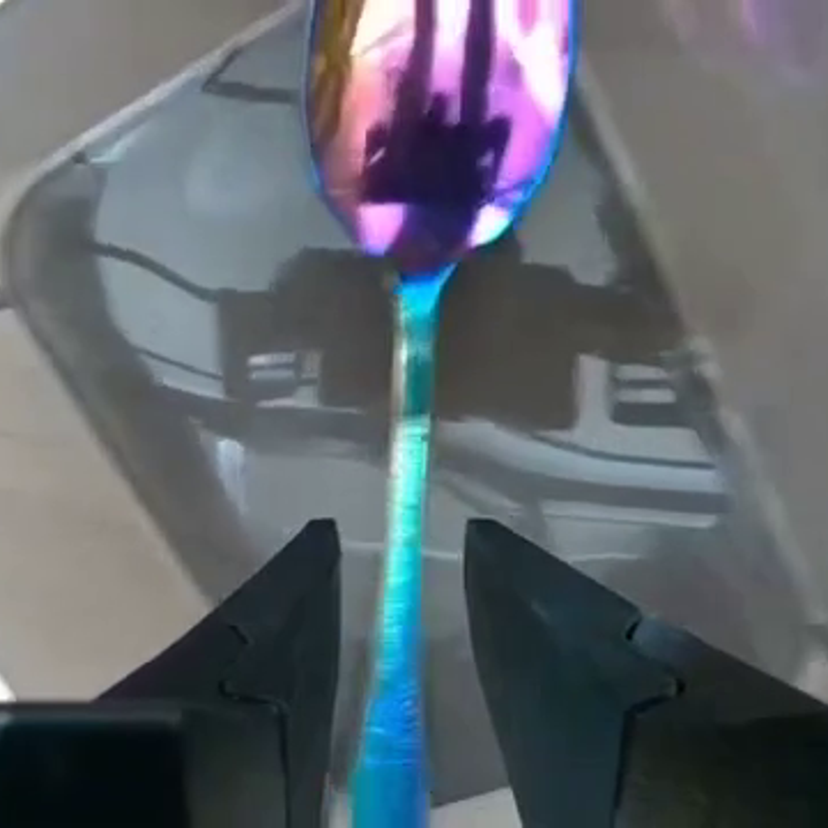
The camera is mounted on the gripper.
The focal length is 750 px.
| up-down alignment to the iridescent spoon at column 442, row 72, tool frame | Up: 0.07 meters. |
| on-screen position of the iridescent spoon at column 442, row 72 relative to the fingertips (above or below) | Above. |
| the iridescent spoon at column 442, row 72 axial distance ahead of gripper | 0.03 meters. |
